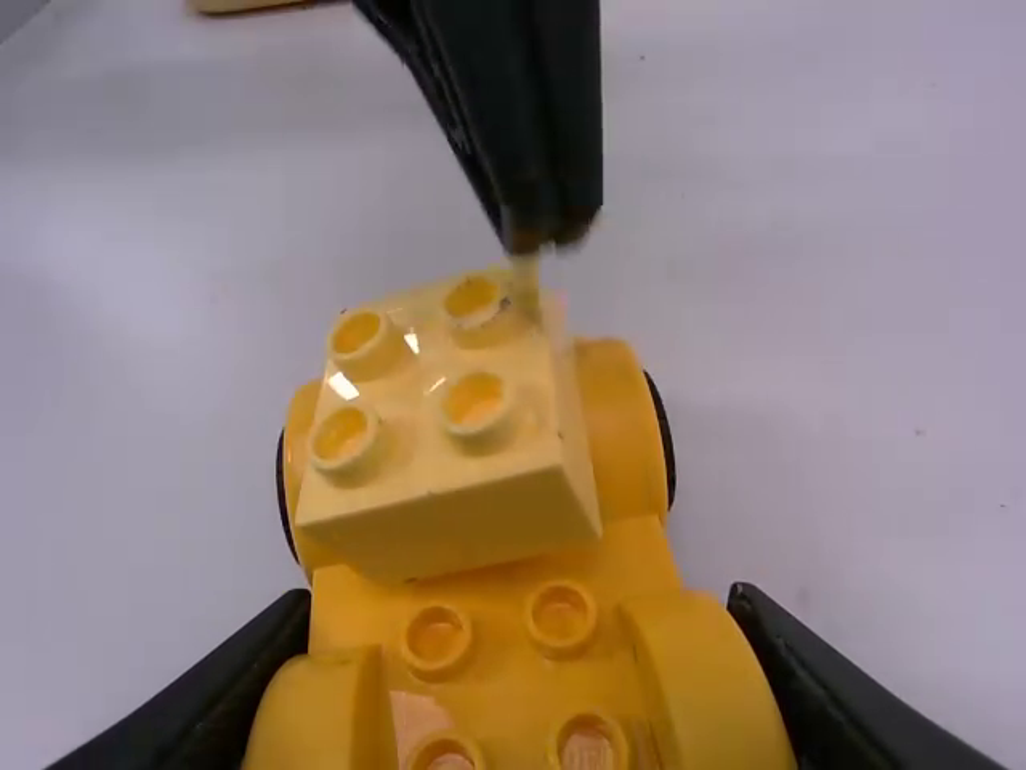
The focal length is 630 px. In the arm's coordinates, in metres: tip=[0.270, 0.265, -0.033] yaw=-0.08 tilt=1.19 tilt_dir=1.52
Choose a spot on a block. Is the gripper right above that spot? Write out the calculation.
Block: at (451, 466)
Where the gripper would land: (519, 623)
Gap right in the image ≈ -0.004 m
Gap up in the image ≈ 0.005 m
Image right, in the arm's axes = (cos(yaw), sin(yaw)) = (cos(-0.08), sin(-0.08)) = (0.997, -0.080)
Image up, in the arm's axes = (-sin(yaw), cos(yaw)) = (0.080, 0.997)
Move = gap right × image right + gap up × image up = -0.004 × (0.997, -0.080) + 0.005 × (0.080, 0.997) = (-0.004, 0.005) m
Goal = tip + move = (0.270, 0.265) + (-0.004, 0.005) = (0.266, 0.270) m
Distance to move = √((-0.004)² + 0.005²) = 0.006 m
Lined up (within 0.02 m)? 0.006 < 0.02, so yes
